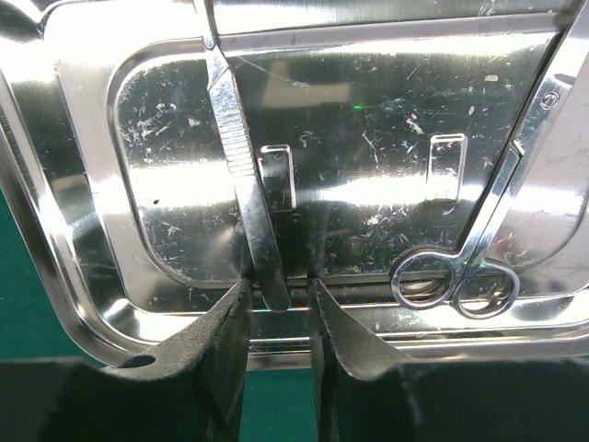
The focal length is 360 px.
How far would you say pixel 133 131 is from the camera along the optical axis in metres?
0.120

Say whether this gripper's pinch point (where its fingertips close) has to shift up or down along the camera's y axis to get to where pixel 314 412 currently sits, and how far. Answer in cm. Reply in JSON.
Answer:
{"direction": "down", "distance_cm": 7.0}

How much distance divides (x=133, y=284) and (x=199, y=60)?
0.301ft

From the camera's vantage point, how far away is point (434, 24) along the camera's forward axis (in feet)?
0.341

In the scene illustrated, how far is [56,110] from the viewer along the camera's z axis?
0.118m

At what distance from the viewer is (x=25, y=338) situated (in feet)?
0.528

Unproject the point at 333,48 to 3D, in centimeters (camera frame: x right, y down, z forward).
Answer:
(1.0, -5.1, 10.5)

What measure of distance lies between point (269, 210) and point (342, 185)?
0.091ft

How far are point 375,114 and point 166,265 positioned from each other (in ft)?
0.323

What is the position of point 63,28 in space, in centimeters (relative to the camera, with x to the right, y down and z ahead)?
(-7.1, -5.9, 10.7)

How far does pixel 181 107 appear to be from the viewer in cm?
11.4

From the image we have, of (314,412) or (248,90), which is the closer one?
(248,90)

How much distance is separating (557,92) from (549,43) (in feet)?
0.052

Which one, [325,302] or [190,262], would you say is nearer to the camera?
[325,302]

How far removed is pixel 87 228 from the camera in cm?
13.7

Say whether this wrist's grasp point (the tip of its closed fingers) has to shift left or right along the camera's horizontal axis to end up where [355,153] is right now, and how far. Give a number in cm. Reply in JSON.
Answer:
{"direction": "right", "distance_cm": 2.7}

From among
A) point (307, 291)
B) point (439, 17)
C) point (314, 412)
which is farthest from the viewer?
point (314, 412)

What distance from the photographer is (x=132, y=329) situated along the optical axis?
0.495ft

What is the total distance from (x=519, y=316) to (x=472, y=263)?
0.036 m

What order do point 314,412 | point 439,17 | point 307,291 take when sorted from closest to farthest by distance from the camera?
point 439,17, point 307,291, point 314,412

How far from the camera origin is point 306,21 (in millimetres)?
103

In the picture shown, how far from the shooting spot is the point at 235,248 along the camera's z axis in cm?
13.9

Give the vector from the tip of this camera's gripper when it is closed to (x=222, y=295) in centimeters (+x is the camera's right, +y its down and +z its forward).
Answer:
(-2.4, 0.5, 0.1)

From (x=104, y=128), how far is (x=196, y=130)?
32 millimetres

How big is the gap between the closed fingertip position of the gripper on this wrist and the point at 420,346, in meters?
0.066

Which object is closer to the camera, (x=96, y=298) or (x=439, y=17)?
(x=439, y=17)

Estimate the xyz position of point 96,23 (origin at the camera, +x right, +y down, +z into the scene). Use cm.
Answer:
(-6.1, -6.0, 10.6)
